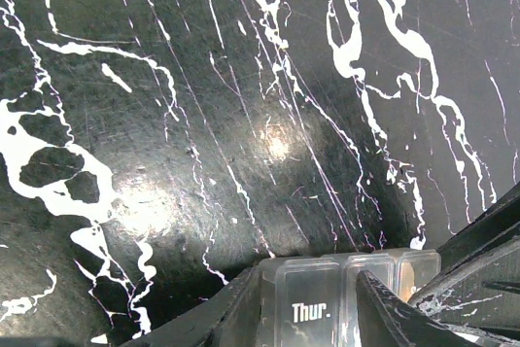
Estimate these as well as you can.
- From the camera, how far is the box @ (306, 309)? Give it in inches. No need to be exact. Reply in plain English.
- 5 in or so.
